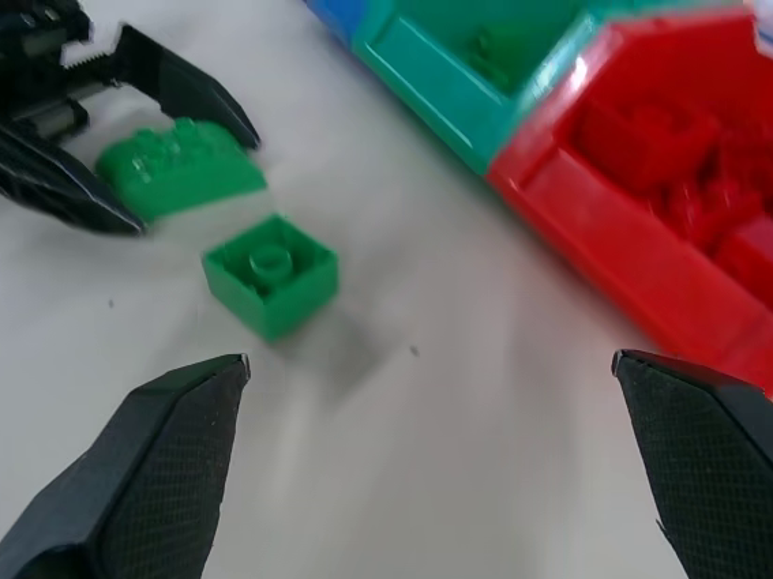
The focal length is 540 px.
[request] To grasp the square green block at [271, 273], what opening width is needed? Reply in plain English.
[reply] The physical width of the square green block at [271, 273] comes out to 3.6 centimeters.
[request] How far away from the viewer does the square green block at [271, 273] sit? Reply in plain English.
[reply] In this image, the depth of the square green block at [271, 273] is roughly 17.0 centimeters.
